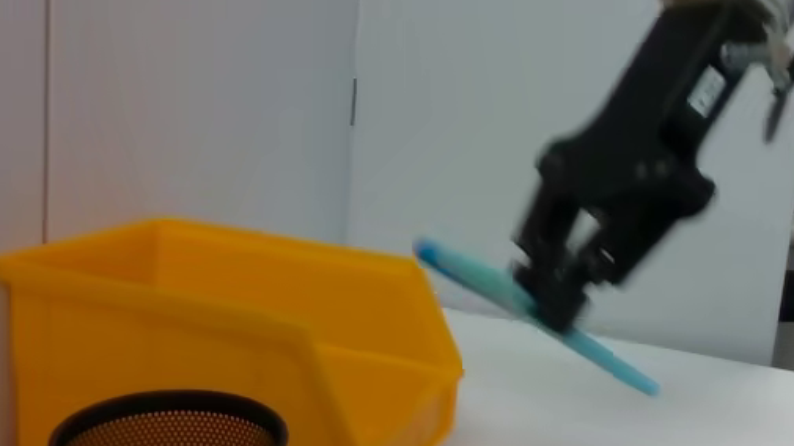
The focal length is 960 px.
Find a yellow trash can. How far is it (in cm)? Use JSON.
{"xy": [142, 327], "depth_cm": 47.0}
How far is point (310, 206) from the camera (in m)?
0.849
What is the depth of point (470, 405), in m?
0.662
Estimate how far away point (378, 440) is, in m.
0.460
